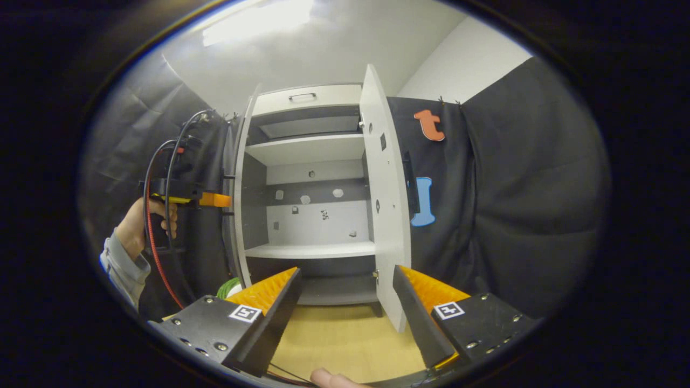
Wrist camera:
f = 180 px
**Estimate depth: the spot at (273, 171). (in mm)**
805 mm

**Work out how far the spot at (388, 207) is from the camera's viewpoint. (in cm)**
36.1 cm

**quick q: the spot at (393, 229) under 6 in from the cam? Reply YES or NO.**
NO

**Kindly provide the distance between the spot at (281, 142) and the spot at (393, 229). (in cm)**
50.1 cm

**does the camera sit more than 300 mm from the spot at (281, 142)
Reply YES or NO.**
YES

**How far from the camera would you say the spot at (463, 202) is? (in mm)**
850 mm

